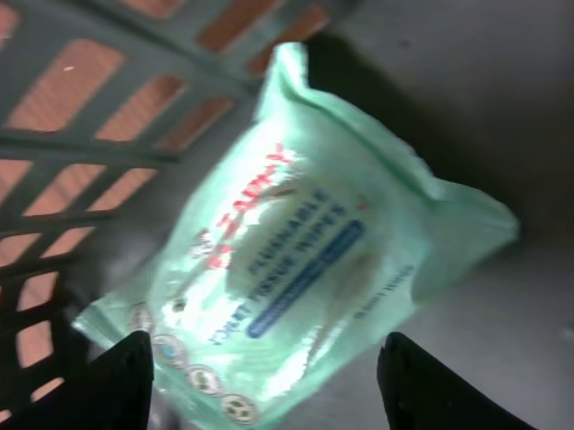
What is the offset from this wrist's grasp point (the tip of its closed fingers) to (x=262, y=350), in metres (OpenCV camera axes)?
(-0.001, 0.009, 0.028)

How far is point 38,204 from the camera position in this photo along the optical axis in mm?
108

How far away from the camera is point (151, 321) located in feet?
0.43

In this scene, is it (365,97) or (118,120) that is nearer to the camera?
(118,120)

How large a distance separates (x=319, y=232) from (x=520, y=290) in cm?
6.7

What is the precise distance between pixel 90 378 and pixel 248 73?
8.7 centimetres

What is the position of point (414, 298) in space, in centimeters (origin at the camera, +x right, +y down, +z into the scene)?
(3.7, 2.4, 11.4)

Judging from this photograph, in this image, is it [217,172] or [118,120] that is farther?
[217,172]

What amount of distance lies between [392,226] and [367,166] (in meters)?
0.02

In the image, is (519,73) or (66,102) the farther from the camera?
(66,102)

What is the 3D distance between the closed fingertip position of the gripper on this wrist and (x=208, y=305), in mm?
33

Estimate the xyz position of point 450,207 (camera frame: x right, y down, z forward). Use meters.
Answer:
(0.045, -0.002, 0.110)

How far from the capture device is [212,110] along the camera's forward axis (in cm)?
12.0

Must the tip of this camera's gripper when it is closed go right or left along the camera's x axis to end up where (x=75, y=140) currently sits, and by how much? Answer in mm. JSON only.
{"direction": "left", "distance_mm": 45}

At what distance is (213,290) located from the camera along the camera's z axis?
0.395ft

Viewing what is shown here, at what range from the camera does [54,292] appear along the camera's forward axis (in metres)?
0.16

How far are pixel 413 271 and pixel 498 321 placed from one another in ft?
0.13

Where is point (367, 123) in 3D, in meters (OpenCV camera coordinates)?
(0.021, -0.024, 0.103)

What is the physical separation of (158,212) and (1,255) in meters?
0.05

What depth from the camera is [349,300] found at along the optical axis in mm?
113

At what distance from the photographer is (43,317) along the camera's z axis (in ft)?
0.52

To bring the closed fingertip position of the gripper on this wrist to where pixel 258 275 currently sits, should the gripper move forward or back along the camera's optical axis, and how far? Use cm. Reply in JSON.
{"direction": "forward", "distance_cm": 2.0}

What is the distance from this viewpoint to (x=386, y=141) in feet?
0.34

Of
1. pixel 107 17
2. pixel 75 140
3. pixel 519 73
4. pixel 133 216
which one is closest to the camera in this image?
pixel 107 17

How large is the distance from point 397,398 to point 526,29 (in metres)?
0.10

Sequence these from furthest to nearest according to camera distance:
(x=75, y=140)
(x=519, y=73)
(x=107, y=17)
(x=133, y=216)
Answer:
(x=133, y=216) > (x=519, y=73) > (x=75, y=140) > (x=107, y=17)

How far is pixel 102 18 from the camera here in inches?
2.60
